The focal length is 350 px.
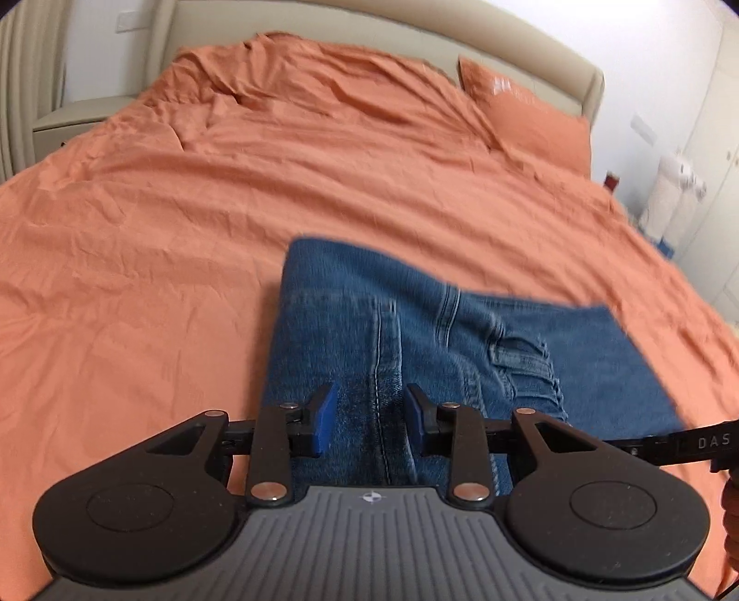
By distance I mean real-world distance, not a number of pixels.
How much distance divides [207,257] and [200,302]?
50 millimetres

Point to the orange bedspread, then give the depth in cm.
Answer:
(184,222), 27.9 cm

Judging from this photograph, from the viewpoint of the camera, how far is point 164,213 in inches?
10.89

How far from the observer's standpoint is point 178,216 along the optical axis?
0.281 metres

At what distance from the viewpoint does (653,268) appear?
2.041 feet

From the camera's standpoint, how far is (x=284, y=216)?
325 mm

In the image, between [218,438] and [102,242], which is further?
[102,242]

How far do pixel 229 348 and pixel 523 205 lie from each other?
0.574 m

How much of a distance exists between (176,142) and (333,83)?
0.463 meters

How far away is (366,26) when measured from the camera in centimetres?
85.7

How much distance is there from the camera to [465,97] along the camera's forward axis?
32.93 inches

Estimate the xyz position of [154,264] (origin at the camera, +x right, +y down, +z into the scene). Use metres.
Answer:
(-0.174, -0.036, 0.236)

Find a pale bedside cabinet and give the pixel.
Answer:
(69,120)

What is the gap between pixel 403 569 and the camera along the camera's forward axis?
0.042 metres

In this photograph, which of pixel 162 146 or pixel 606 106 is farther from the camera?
pixel 606 106

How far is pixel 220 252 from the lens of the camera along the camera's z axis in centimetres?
27.0

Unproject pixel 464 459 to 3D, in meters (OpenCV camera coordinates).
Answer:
(0.022, 0.035, 0.072)

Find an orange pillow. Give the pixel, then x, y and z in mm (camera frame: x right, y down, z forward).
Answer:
[530,120], at (553, -650, 960)

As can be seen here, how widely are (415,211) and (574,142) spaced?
108.4 centimetres

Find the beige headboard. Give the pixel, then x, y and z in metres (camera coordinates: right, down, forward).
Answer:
(369, 27), at (-0.002, -0.939, 0.862)

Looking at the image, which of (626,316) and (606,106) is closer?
(626,316)
